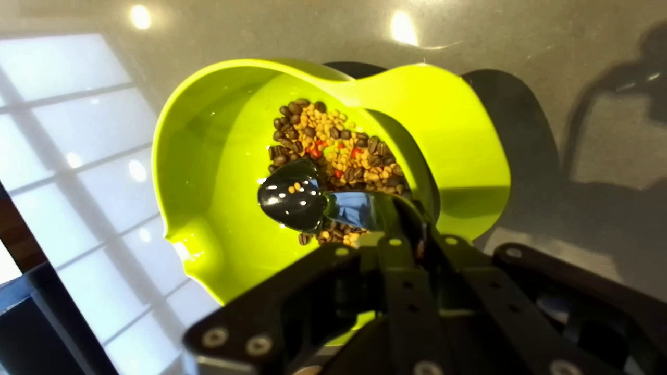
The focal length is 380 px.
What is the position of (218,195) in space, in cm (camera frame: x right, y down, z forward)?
(-9.5, 0.6, 31.1)

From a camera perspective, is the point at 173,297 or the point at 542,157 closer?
the point at 542,157

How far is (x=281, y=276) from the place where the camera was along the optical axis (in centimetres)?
10.7

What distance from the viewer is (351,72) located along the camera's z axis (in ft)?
0.851

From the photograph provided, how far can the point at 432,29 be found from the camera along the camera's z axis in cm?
22.7

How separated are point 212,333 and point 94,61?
0.396 m

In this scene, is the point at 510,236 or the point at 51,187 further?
the point at 51,187

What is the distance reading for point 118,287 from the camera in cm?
54.8

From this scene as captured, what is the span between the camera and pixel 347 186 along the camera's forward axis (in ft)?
0.896

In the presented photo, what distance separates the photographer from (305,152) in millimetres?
285

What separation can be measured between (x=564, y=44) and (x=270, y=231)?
0.792 ft

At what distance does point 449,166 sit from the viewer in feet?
0.550

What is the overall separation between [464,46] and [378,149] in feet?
0.259

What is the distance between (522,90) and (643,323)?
0.514 feet

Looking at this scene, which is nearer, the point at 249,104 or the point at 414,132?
the point at 414,132

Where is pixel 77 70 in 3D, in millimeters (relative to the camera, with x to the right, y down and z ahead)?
(-268, -123, 397)

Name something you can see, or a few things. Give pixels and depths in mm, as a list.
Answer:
- black spoon [296,198]: 264 mm
- lime green bowl [204,155]: 291 mm

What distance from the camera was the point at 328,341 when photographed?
0.377 ft
